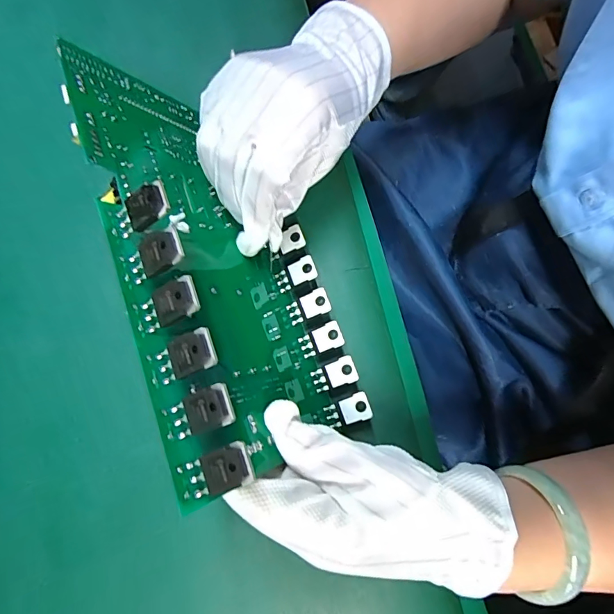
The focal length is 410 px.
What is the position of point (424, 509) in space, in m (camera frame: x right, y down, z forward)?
(0.053, 0.092, 0.186)

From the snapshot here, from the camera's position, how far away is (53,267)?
0.275 m

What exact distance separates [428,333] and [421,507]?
0.630 feet

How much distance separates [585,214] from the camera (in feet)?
0.820

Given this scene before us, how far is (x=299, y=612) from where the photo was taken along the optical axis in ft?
0.762

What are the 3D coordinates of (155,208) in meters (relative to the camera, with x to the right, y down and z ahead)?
(-0.064, -0.042, 0.175)

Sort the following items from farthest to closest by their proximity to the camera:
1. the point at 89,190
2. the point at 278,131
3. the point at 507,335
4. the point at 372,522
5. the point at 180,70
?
1. the point at 180,70
2. the point at 507,335
3. the point at 89,190
4. the point at 278,131
5. the point at 372,522

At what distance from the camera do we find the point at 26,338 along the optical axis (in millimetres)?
266

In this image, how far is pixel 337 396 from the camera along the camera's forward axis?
0.817 ft

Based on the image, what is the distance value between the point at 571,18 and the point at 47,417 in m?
0.434

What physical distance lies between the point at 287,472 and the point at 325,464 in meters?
0.021

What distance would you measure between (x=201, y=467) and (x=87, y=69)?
204 millimetres

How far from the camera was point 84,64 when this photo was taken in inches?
8.18

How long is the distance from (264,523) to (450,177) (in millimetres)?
358

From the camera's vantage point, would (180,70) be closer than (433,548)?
No

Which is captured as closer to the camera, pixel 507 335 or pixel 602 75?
pixel 602 75

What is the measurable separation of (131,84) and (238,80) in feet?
0.213

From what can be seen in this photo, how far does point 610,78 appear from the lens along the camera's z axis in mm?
232

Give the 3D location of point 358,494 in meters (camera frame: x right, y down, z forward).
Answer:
(0.024, 0.086, 0.188)

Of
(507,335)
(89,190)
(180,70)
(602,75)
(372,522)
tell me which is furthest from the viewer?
(180,70)

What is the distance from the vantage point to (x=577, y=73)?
9.47 inches

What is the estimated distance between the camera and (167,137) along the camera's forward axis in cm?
24.0
